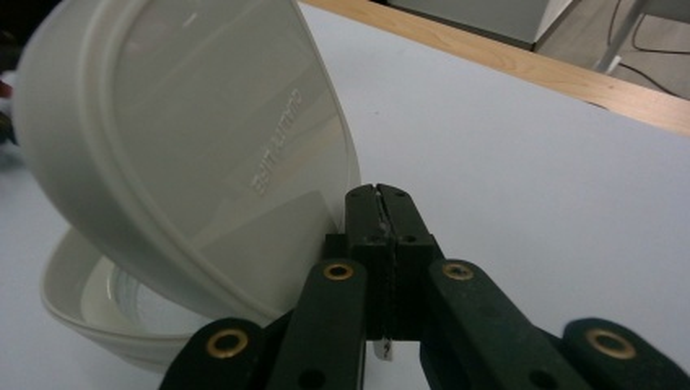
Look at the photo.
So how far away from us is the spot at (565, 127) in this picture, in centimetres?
29.8 centimetres
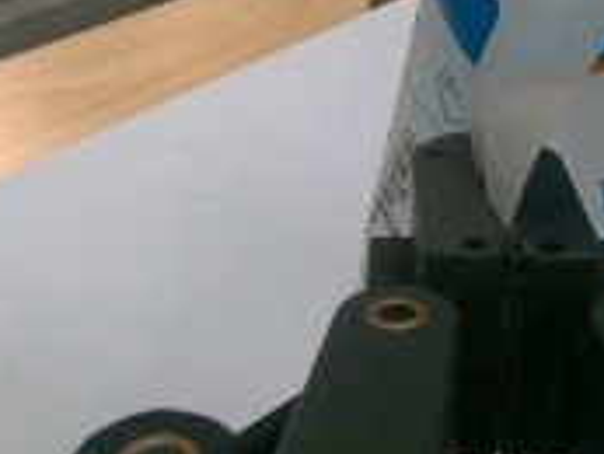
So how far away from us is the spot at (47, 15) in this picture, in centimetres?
166.3 centimetres
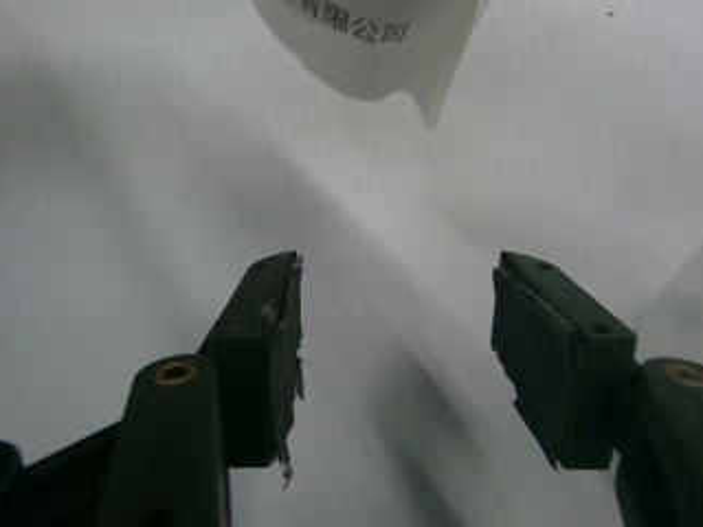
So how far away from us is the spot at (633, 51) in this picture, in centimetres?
23.6 centimetres
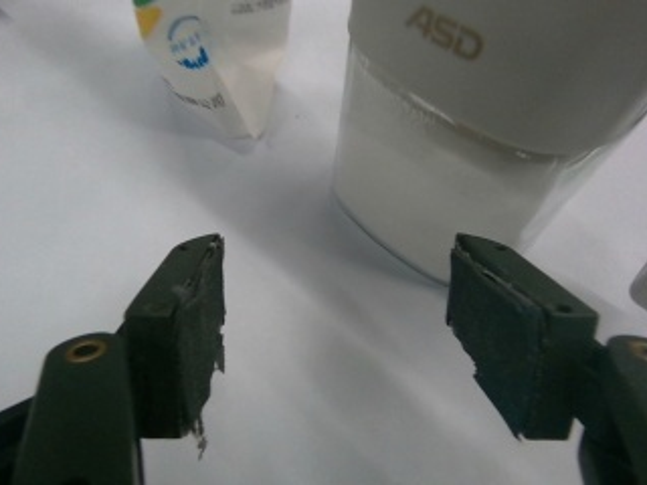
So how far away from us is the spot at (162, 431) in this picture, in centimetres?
6.8 centimetres
